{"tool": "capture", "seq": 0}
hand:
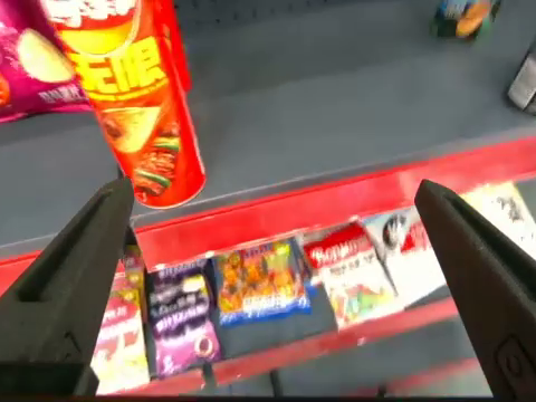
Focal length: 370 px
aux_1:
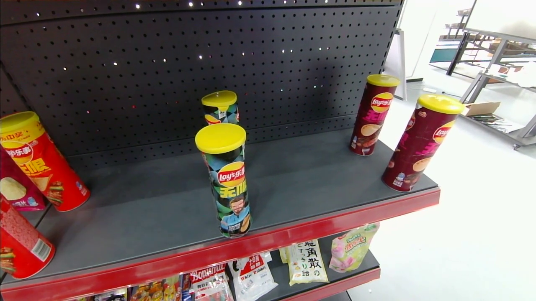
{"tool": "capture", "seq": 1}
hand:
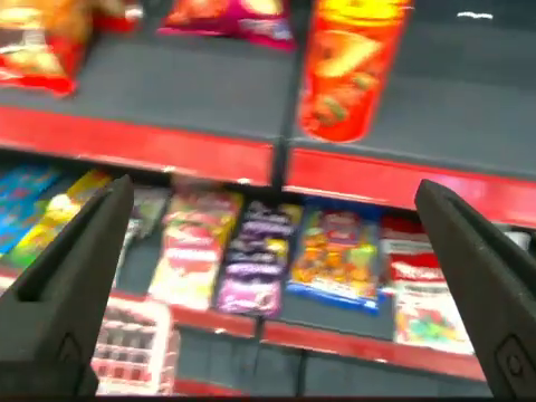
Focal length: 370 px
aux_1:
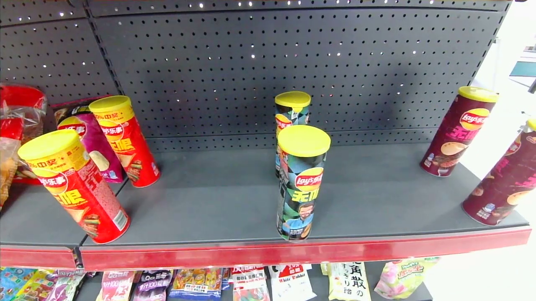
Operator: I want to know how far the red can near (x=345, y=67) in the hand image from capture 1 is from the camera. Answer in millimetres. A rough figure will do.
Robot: 278 mm
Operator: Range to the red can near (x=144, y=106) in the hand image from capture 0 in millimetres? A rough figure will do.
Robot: 220 mm
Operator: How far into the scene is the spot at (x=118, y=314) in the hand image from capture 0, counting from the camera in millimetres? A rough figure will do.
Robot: 623 mm
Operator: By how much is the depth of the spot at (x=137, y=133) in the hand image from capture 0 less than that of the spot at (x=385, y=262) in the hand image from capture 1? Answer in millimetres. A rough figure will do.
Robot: 469 mm
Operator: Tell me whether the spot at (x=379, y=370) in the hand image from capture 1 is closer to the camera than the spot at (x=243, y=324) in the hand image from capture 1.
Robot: no
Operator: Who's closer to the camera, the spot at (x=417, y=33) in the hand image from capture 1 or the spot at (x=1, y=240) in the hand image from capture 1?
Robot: the spot at (x=417, y=33) in the hand image from capture 1
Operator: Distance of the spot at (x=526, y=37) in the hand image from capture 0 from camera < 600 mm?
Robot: yes
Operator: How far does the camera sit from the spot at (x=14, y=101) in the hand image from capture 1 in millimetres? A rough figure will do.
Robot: 344 mm
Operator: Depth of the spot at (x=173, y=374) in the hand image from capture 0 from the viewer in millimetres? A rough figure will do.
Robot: 587 mm
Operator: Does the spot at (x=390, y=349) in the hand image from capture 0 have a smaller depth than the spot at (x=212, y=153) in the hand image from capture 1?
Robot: no
